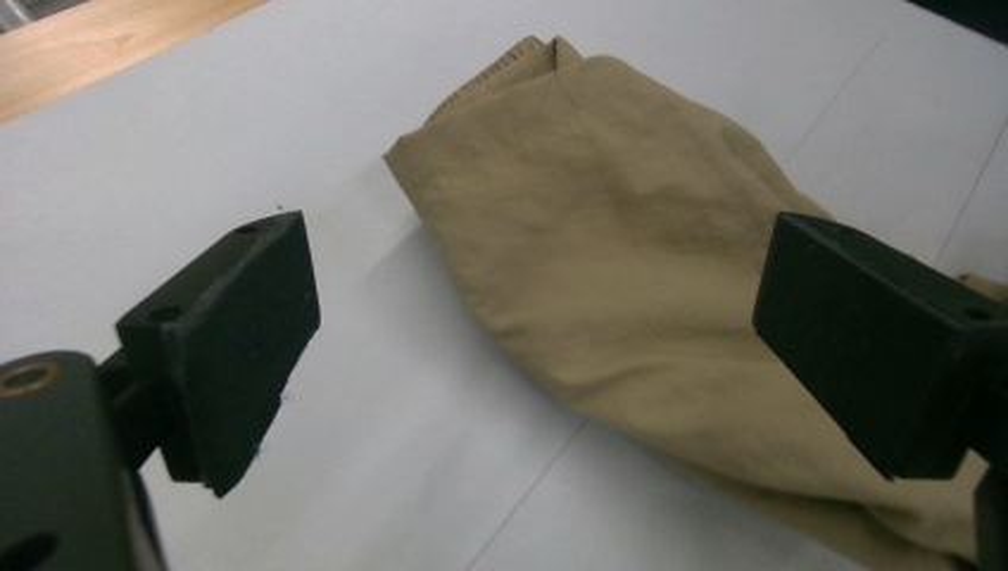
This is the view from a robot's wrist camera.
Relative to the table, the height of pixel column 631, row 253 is 35 mm.
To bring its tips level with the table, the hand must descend 114 mm.
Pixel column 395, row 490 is 0 mm above the table.
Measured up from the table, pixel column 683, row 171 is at 48 mm.
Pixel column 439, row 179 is 51 mm above the table.
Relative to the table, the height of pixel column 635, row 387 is 39 mm.
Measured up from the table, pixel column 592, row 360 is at 37 mm.
